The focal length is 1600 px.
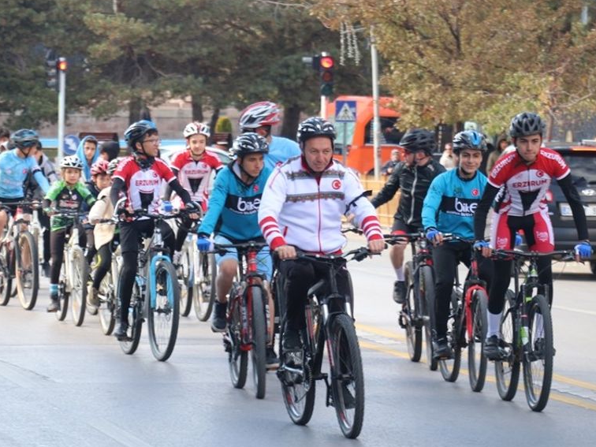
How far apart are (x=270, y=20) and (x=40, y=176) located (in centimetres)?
4112

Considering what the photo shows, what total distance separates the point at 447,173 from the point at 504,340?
65.6 inches

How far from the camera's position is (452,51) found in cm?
3338

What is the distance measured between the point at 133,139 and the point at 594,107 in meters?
22.8

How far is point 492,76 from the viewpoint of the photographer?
32.9m

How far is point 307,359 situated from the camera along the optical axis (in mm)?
8944

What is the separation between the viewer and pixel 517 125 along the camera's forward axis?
10086 millimetres

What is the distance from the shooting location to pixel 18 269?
1616cm

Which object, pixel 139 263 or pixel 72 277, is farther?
pixel 72 277

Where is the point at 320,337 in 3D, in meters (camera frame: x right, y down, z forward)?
(0.12, 0.62, 8.74)

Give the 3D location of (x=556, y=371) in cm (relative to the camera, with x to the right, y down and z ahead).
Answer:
(190, 109, 1180)

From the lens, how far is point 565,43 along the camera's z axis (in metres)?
34.2

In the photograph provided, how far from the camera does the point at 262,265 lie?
11.0 m

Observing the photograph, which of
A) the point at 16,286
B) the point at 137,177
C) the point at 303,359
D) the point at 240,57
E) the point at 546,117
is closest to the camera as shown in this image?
the point at 303,359

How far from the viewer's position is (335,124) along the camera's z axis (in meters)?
38.9

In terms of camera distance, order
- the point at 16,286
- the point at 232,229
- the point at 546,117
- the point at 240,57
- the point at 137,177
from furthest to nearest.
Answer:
the point at 240,57, the point at 546,117, the point at 16,286, the point at 137,177, the point at 232,229

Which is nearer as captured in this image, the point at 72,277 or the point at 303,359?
the point at 303,359

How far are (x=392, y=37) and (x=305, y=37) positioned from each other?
25.7m

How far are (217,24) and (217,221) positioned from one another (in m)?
47.9

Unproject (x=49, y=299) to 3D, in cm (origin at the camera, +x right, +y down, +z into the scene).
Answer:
(-264, 80, 1692)

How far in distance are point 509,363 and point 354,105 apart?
31.2 meters

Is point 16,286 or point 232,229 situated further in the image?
point 16,286

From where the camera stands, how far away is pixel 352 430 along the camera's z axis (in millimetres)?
8591
